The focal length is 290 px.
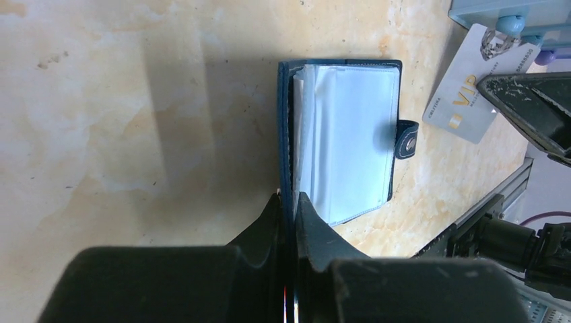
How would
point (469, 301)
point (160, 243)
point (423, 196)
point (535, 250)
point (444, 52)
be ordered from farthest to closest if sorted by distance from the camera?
point (535, 250)
point (423, 196)
point (444, 52)
point (160, 243)
point (469, 301)

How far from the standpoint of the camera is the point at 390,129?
0.634ft

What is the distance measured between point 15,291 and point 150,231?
4.3 cm

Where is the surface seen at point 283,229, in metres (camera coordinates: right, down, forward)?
(-0.002, 0.023, 0.098)

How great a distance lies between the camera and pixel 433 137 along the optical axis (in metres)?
0.276

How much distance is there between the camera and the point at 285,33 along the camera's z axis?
0.141 meters

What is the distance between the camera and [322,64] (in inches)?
5.87

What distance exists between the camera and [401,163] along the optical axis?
247mm

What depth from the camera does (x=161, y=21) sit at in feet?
0.343

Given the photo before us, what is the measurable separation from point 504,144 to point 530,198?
0.288 meters

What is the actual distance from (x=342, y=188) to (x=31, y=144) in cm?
14.5

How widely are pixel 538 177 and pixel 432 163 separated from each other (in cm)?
51.2

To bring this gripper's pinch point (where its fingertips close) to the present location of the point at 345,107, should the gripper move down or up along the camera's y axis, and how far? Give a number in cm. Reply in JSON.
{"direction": "up", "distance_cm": 5.0}

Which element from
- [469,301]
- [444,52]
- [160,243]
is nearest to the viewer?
[469,301]

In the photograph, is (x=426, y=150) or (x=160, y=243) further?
(x=426, y=150)

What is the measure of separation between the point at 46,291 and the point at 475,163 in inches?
17.01

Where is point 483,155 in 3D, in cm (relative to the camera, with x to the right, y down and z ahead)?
(26.3, -0.9, 39.2)

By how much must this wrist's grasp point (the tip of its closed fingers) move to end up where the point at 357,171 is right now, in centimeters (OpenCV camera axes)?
(4.2, -1.3, 3.3)

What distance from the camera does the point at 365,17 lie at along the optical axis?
0.175m

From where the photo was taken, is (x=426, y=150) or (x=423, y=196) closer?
(x=426, y=150)

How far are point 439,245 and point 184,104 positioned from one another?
0.352 metres

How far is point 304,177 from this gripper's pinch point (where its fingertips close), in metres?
0.014

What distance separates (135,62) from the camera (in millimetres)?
102

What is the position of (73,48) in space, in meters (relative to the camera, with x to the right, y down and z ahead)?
(-0.068, -0.036, 0.090)

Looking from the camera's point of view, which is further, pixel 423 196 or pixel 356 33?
pixel 423 196

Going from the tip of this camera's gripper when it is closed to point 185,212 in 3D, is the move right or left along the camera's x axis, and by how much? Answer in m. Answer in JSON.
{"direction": "left", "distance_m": 0.046}

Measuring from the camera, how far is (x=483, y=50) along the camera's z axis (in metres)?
0.235
